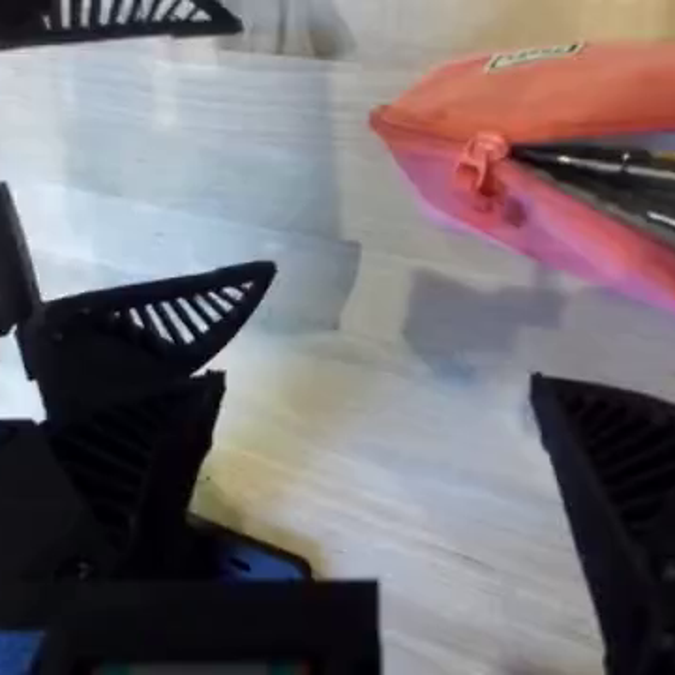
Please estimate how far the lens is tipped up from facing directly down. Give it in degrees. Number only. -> 30
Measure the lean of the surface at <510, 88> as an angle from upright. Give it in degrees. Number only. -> 26
